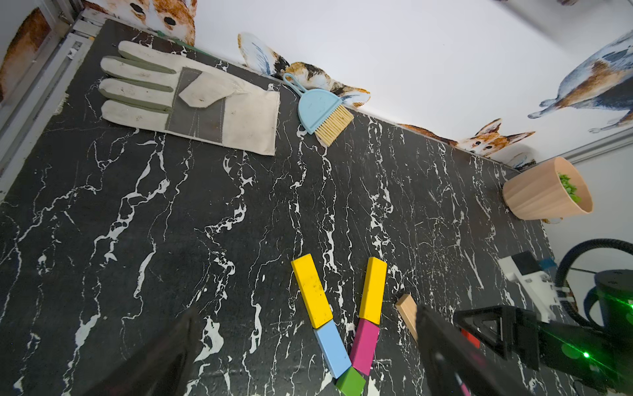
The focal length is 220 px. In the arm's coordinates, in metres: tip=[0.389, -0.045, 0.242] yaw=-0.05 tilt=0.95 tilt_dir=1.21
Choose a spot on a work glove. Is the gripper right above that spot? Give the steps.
Work glove: pixel (168, 94)
Spot straight below the gripper: (240, 304)
Error right in the picture ~ -0.140 m
Error up in the picture ~ 0.269 m
Picture right, in the arm's axes = (cos(yaw), sin(yaw)) = (cos(-0.05), sin(-0.05)) = (0.999, -0.050)
Picture up, in the arm's axes = (-sin(yaw), cos(yaw)) = (0.050, 0.999)
Move = error right * picture right + error up * picture up = -0.140 * (0.999, -0.050) + 0.269 * (0.050, 0.999) = (-0.126, 0.276) m
Goal = tip + move = (0.389, -0.045) + (-0.126, 0.276) = (0.263, 0.231) m
Length of the move = sqrt((-0.126)**2 + 0.276**2) = 0.303 m
Lined up (within 0.02 m)? 0.303 >= 0.02, so no
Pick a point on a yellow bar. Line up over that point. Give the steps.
Yellow bar: pixel (306, 275)
Spot straight below the gripper: (240, 304)
Error right in the picture ~ 0.084 m
Error up in the picture ~ 0.033 m
Picture right, in the arm's axes = (cos(yaw), sin(yaw)) = (cos(-0.05), sin(-0.05)) = (0.999, -0.050)
Picture up, in the arm's axes = (-sin(yaw), cos(yaw)) = (0.050, 0.999)
Move = error right * picture right + error up * picture up = 0.084 * (0.999, -0.050) + 0.033 * (0.050, 0.999) = (0.086, 0.029) m
Goal = tip + move = (0.389, -0.045) + (0.086, 0.029) = (0.475, -0.016) m
Length of the move = sqrt(0.086**2 + 0.029**2) = 0.091 m
Lined up before moving (within 0.02 m)? 0.091 >= 0.02, so no
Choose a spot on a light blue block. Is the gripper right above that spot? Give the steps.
Light blue block: pixel (337, 359)
Spot straight below the gripper: (240, 304)
Error right in the picture ~ 0.129 m
Error up in the picture ~ -0.064 m
Picture right, in the arm's axes = (cos(yaw), sin(yaw)) = (cos(-0.05), sin(-0.05)) = (0.999, -0.050)
Picture up, in the arm's axes = (-sin(yaw), cos(yaw)) = (0.050, 0.999)
Move = error right * picture right + error up * picture up = 0.129 * (0.999, -0.050) + (-0.064) * (0.050, 0.999) = (0.126, -0.070) m
Goal = tip + move = (0.389, -0.045) + (0.126, -0.070) = (0.515, -0.115) m
Length of the move = sqrt(0.126**2 + (-0.070)**2) = 0.144 m
Lined up (within 0.02 m)? 0.144 >= 0.02, so no
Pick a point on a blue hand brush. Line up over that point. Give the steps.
Blue hand brush: pixel (326, 117)
Spot straight below the gripper: (240, 304)
Error right in the picture ~ 0.125 m
Error up in the picture ~ 0.313 m
Picture right, in the arm's axes = (cos(yaw), sin(yaw)) = (cos(-0.05), sin(-0.05)) = (0.999, -0.050)
Picture up, in the arm's axes = (-sin(yaw), cos(yaw)) = (0.050, 0.999)
Move = error right * picture right + error up * picture up = 0.125 * (0.999, -0.050) + 0.313 * (0.050, 0.999) = (0.141, 0.306) m
Goal = tip + move = (0.389, -0.045) + (0.141, 0.306) = (0.530, 0.261) m
Length of the move = sqrt(0.141**2 + 0.306**2) = 0.337 m
Lined up before moving (within 0.02 m)? 0.337 >= 0.02, so no
